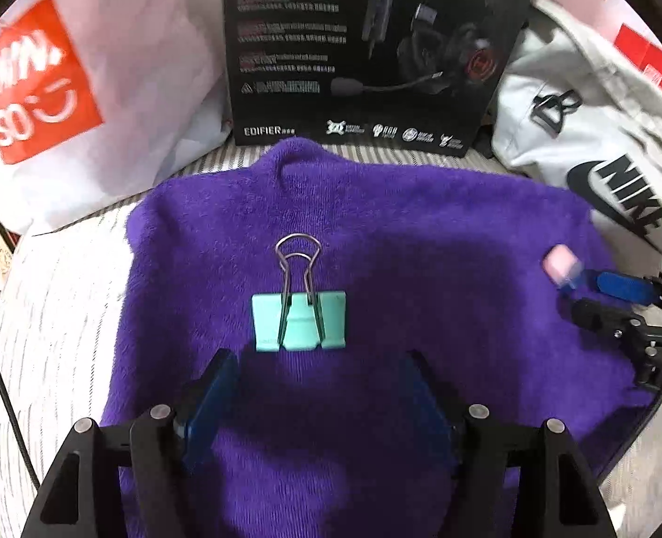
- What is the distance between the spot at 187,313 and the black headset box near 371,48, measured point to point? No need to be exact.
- About 196 millimeters apart.
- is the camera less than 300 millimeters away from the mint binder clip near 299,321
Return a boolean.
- True
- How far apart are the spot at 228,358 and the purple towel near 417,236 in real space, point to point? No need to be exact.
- Around 128 millimeters.
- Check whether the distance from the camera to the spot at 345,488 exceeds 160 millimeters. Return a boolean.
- False
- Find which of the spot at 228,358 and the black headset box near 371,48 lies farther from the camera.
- The black headset box near 371,48 is the farther one.
